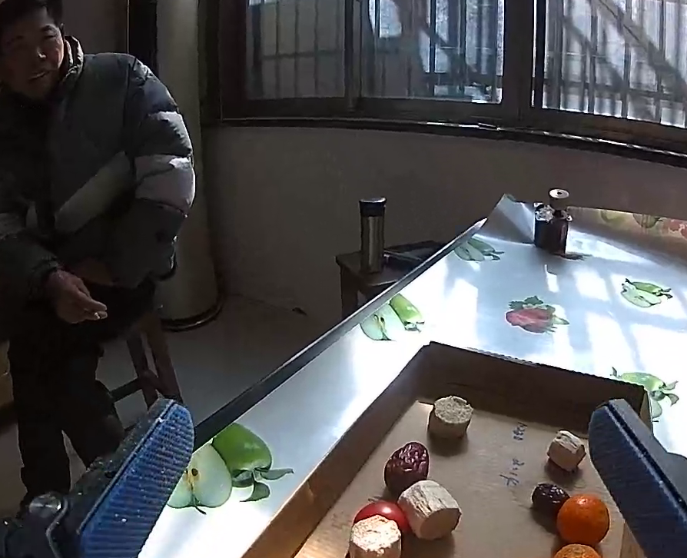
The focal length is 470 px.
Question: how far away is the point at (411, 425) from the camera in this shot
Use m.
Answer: 0.367

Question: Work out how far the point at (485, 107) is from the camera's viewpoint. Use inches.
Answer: 58.6

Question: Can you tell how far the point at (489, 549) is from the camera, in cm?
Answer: 24.7

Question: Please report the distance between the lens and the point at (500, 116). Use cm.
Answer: 147.1

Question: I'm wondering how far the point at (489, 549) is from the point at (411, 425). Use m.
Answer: 0.134

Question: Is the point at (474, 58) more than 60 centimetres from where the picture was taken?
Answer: yes

